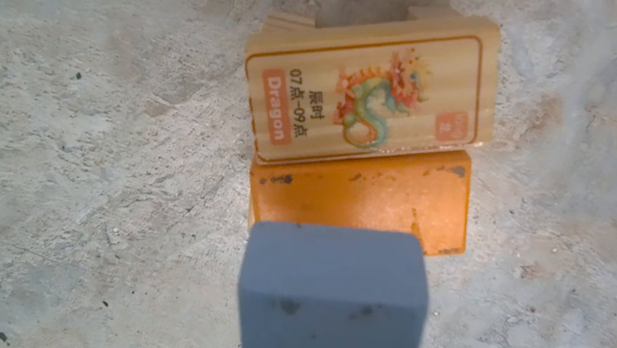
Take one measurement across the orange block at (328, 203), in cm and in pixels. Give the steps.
Real size ≈ 5.7 cm
Edges: (251, 203), (468, 203)
Size in the image = 468 - 251 = 217 px
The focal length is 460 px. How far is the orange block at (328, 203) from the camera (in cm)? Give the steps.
Distance = focal length · real size / size in the image = 460 · 5.7 / 217 = 12.1 cm
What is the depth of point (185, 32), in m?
0.149
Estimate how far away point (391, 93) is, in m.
0.111
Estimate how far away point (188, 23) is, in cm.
14.8
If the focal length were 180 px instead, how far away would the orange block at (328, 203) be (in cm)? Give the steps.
Distance = focal length · real size / size in the image = 180 · 5.7 / 217 = 4.7 cm
